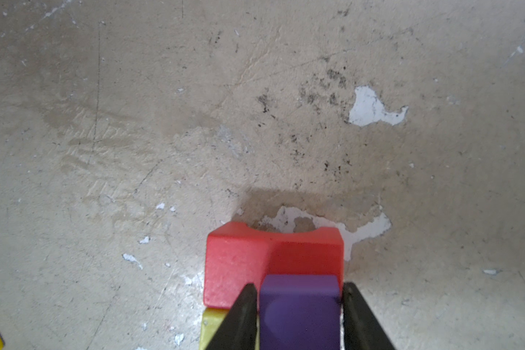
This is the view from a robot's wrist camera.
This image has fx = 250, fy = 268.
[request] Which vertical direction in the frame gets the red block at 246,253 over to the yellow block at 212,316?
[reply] down
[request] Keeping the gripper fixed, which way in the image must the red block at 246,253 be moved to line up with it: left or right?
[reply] right
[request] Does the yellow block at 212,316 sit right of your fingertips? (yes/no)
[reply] no
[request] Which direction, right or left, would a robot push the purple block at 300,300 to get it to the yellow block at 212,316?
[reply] left
